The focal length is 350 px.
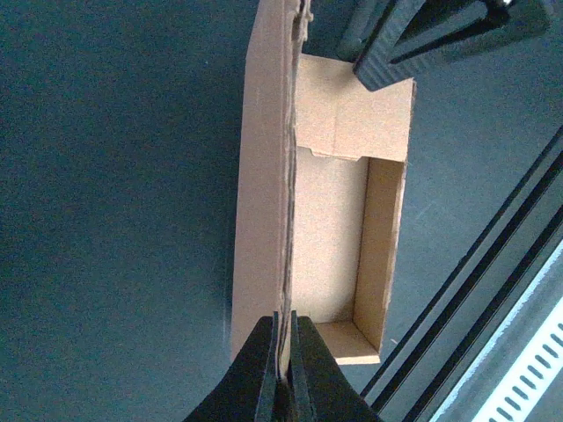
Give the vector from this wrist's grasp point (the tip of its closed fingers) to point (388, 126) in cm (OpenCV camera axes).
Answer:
(6.0, -8.3, 10.0)

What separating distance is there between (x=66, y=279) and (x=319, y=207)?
0.618 feet

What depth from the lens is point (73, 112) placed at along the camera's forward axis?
0.789ft

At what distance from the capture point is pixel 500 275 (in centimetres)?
28.5

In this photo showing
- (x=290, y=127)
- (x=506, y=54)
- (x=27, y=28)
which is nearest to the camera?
(x=290, y=127)

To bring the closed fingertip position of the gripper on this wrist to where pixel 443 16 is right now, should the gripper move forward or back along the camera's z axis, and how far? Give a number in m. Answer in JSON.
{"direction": "forward", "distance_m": 0.054}

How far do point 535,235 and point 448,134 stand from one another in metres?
0.115

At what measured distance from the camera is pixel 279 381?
0.079 meters

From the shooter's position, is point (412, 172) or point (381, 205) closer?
point (381, 205)

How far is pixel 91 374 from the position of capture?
0.248 m

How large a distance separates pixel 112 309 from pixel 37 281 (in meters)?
0.055

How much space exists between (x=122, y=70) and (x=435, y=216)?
261 millimetres

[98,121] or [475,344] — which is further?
[475,344]

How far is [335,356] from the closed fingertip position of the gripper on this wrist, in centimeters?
14.1

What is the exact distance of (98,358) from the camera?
0.814 feet

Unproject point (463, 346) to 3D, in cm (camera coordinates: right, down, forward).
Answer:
(15.0, 11.0, 28.3)

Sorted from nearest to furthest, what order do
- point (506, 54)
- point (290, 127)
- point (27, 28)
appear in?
1. point (290, 127)
2. point (27, 28)
3. point (506, 54)

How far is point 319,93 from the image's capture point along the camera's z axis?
0.621ft

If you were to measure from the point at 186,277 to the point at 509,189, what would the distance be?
0.270 meters

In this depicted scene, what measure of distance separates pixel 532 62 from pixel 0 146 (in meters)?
0.413

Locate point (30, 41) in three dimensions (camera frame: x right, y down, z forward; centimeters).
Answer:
(-17.4, -11.9, 23.5)

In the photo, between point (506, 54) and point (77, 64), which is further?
point (506, 54)

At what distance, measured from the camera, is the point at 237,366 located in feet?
0.208

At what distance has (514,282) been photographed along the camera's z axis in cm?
28.7

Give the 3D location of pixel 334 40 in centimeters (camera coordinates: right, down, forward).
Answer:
(4.0, -13.2, 26.1)

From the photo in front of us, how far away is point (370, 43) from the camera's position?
15.7 cm

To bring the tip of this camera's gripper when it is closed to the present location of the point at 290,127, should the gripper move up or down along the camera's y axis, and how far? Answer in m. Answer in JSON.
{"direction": "up", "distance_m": 0.056}
